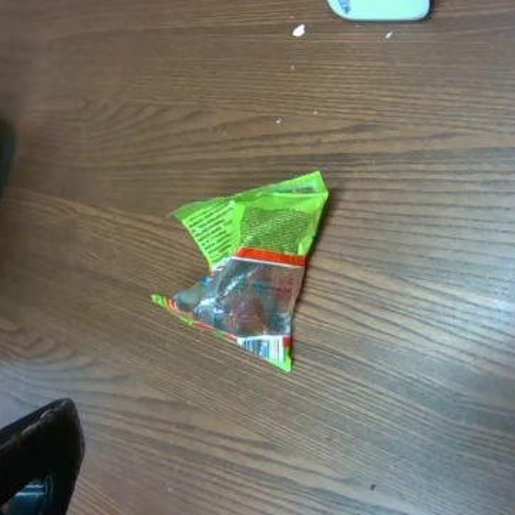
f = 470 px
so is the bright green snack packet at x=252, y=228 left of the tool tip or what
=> Yep.
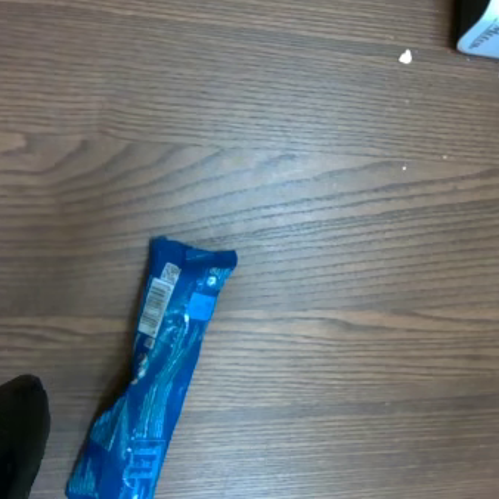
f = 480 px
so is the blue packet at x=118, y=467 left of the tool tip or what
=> Yep.
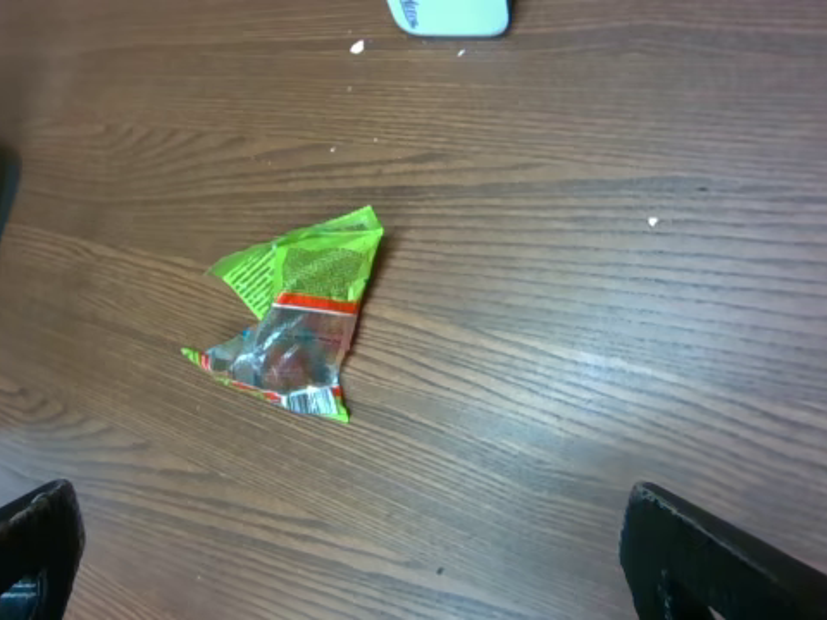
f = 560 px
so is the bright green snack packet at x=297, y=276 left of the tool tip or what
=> Yep.
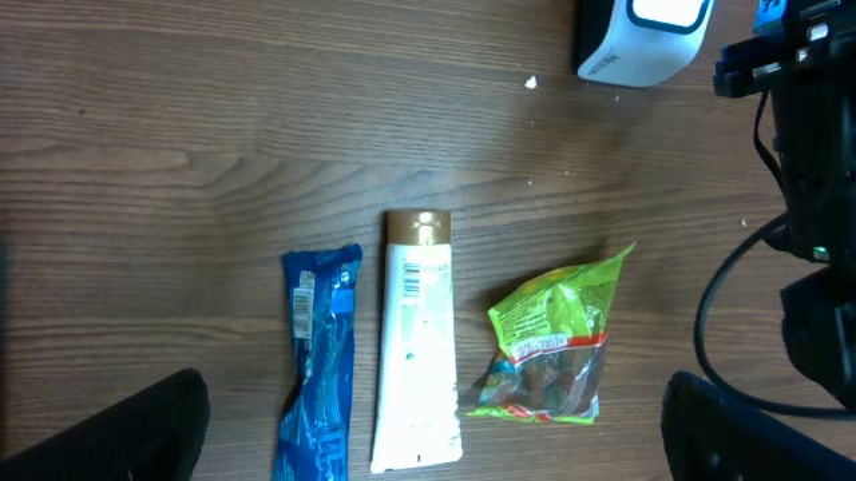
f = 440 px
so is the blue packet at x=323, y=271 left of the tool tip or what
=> Yep.
